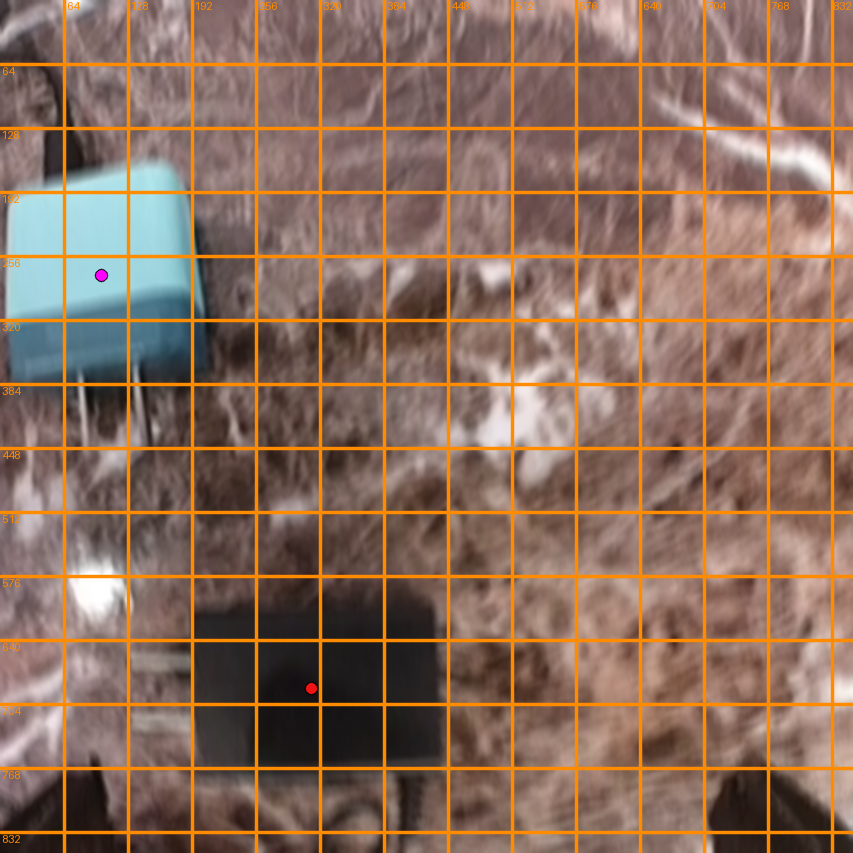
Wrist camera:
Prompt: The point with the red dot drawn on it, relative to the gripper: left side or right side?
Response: Left

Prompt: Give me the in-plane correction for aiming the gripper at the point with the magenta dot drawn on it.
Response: Left by 6.5 cm, up by 4.6 cm

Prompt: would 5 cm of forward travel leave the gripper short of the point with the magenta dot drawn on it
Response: Yep

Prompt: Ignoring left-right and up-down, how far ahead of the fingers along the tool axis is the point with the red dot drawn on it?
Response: ~4.7 cm

